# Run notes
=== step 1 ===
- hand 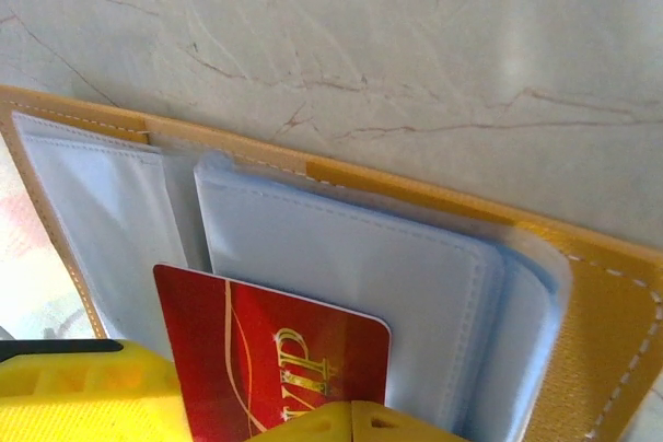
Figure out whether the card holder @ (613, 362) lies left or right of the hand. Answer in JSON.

{"result": "right"}

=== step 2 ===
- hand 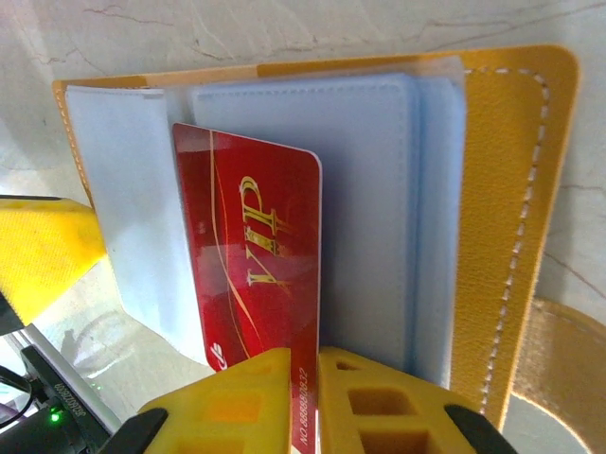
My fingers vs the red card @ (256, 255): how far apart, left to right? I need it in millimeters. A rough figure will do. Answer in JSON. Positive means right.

{"right_mm": -12}

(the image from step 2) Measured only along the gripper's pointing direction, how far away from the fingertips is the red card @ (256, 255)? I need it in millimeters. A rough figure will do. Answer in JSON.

{"result_mm": 8}

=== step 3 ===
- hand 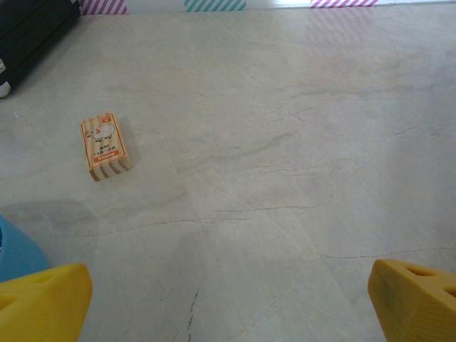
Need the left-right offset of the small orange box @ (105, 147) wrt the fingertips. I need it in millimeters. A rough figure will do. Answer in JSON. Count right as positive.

{"right_mm": -93}

